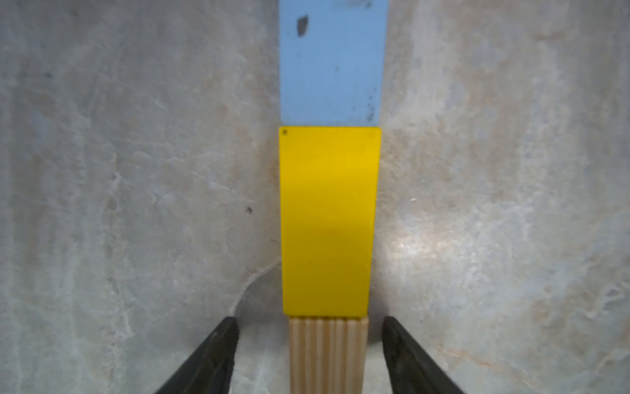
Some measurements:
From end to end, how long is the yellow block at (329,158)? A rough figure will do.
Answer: 6 cm
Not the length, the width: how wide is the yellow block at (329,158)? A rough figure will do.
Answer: 3 cm
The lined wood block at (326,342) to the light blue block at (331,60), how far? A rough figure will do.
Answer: 9 cm
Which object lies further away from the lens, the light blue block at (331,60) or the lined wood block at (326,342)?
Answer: the lined wood block
